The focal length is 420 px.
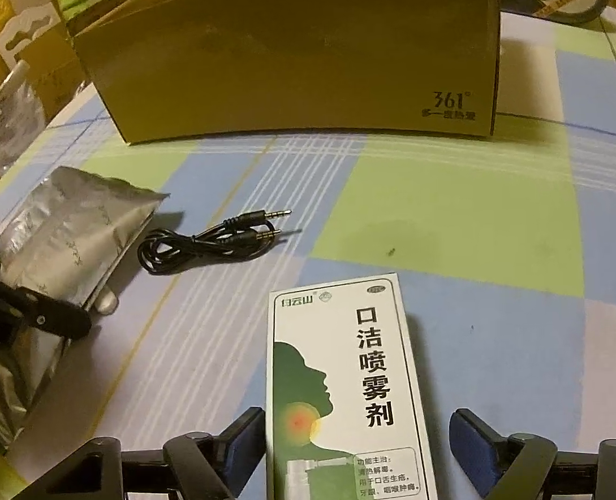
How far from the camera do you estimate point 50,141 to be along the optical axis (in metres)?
0.477

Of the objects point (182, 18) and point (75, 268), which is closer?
point (75, 268)

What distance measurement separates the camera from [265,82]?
29.6cm

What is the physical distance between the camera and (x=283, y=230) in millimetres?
252

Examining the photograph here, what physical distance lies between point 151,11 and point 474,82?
234 millimetres

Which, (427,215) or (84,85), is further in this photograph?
(84,85)

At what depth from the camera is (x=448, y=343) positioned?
18.0cm

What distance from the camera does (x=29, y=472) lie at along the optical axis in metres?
0.178

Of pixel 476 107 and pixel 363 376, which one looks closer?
pixel 363 376

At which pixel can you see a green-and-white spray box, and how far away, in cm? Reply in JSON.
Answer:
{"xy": [349, 377], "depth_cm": 12.0}

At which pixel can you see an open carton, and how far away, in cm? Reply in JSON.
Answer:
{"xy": [304, 60], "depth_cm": 27.3}

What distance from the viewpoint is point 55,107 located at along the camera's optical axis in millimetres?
1153

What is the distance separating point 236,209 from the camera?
0.901 ft

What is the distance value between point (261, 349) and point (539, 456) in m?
0.146

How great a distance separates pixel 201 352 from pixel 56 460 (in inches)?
4.17

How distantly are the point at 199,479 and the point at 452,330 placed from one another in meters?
0.143

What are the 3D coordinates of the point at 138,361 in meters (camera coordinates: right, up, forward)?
(-0.093, -0.057, 0.210)

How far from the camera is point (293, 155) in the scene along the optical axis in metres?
0.304

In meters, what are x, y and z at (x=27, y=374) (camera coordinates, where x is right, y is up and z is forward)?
(-0.154, -0.059, 0.185)
